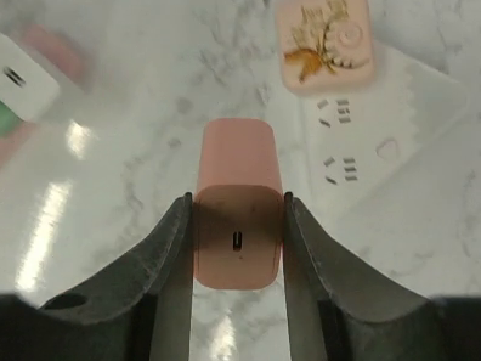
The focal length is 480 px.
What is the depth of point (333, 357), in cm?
5.6
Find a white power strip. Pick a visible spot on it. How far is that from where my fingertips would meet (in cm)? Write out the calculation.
Where the fingertips would meet: at (239, 208), depth ≈ 14.9 cm
White power strip: at (362, 134), depth ≈ 33.8 cm
Ahead = object depth − fingertip depth = 33.8 − 14.9 = 18.9 cm
Right of the fingertips ≈ 8.5 cm
Down from the fingertips ≈ -2.6 cm
Total distance = √(ahead² + right² + down²) = √(18.9² + 8.5² + (-2.6)²) = 20.9 cm
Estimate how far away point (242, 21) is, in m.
0.373
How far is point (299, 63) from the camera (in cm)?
28.7
